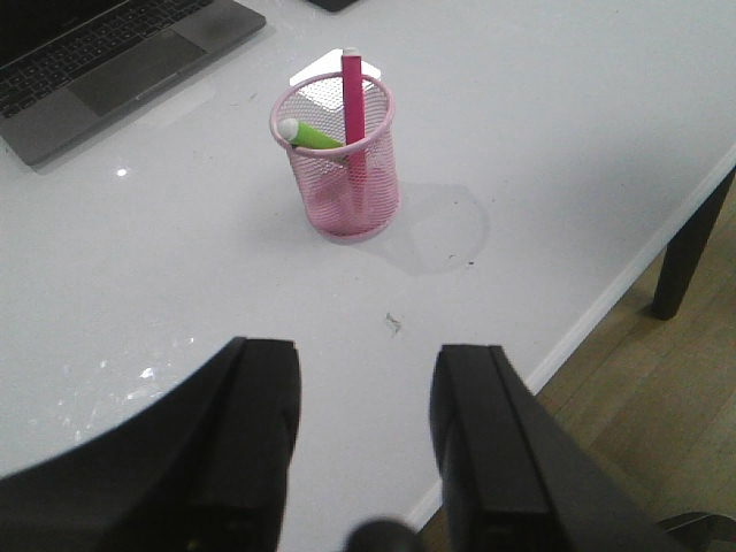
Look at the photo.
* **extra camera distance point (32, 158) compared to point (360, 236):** 10.8 centimeters
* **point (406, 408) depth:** 36.1 centimeters
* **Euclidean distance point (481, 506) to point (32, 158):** 60.7 centimeters
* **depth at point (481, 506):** 7.3 centimeters
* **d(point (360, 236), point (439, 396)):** 34.4 centimeters
